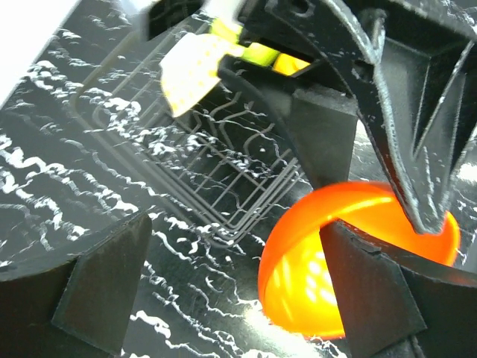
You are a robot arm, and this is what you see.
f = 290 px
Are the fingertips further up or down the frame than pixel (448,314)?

The fingertips are further up in the frame.

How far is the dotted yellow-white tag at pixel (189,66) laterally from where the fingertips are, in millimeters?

Estimate: 54 millimeters to the left.

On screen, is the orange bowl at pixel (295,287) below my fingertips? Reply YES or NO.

YES.

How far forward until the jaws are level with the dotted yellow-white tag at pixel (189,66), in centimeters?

I'd say 21.7 centimeters.

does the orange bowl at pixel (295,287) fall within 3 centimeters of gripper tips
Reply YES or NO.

NO

